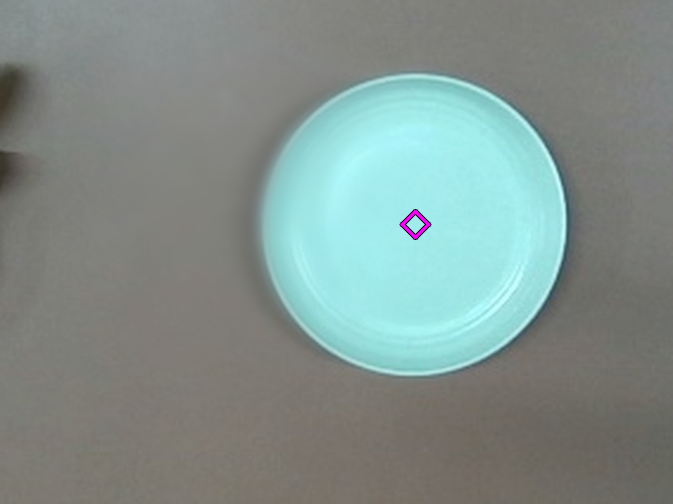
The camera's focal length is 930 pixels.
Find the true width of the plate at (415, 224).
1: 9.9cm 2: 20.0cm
2
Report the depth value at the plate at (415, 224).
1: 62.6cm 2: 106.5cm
1
